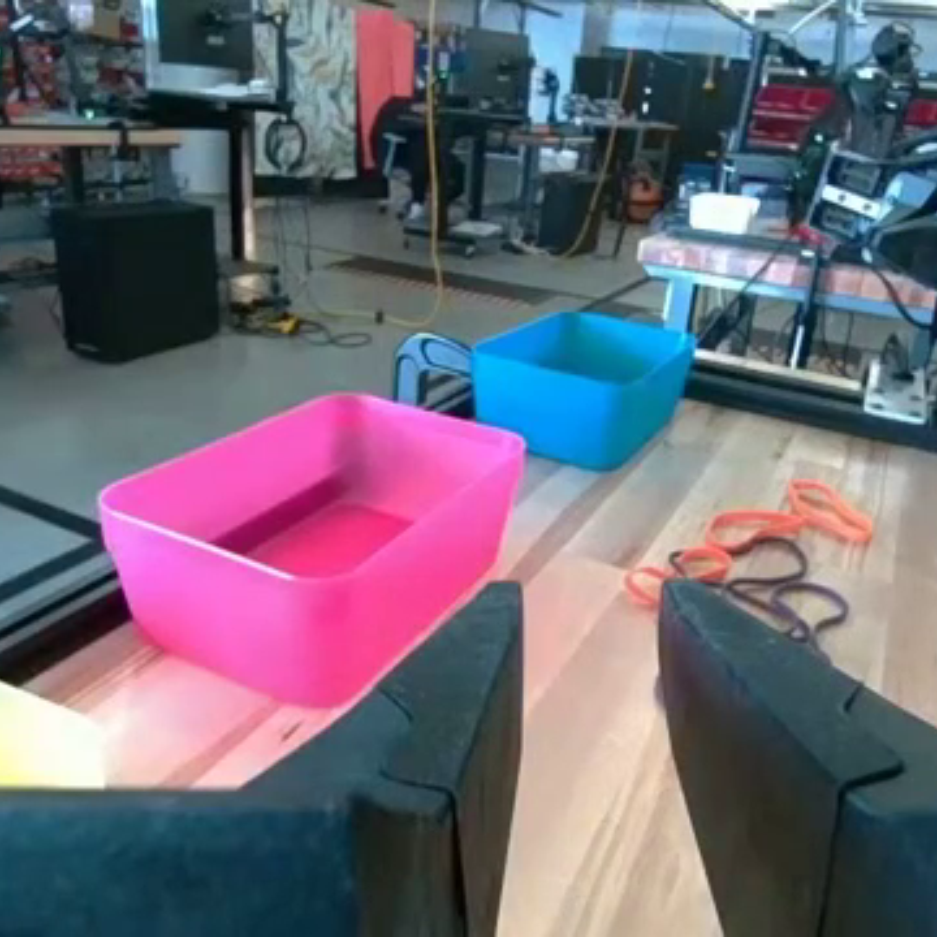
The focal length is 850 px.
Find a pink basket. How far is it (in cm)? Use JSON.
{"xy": [300, 542], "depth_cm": 45.5}
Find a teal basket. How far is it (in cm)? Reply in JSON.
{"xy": [537, 378], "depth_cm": 57.8}
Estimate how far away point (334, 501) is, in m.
0.499
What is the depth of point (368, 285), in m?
4.846
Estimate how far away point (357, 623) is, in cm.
32.9
